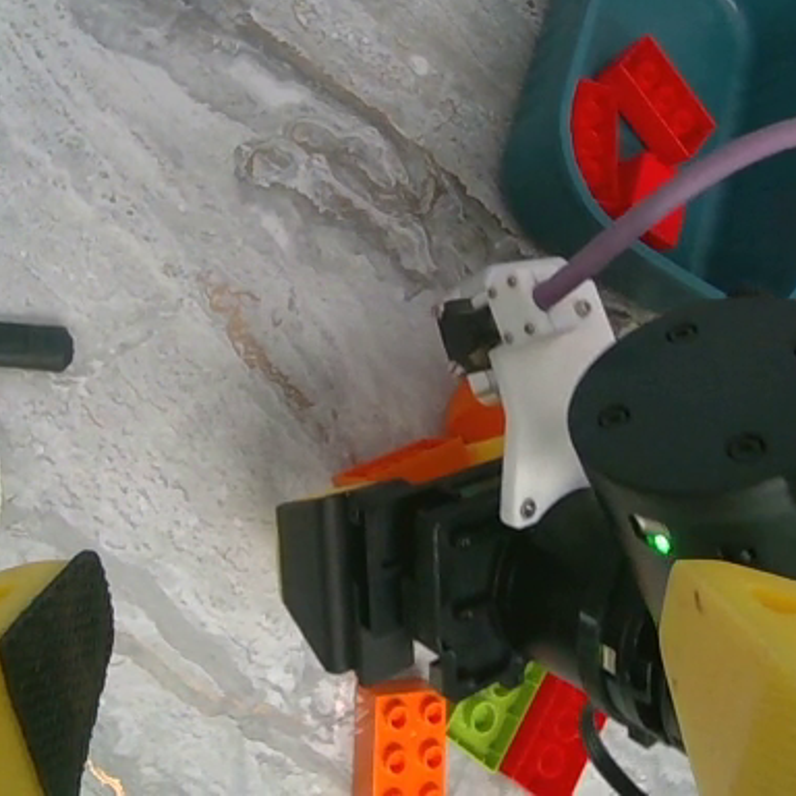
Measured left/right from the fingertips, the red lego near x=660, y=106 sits 149 mm to the right.
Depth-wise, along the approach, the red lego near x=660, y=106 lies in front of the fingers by 364 mm.
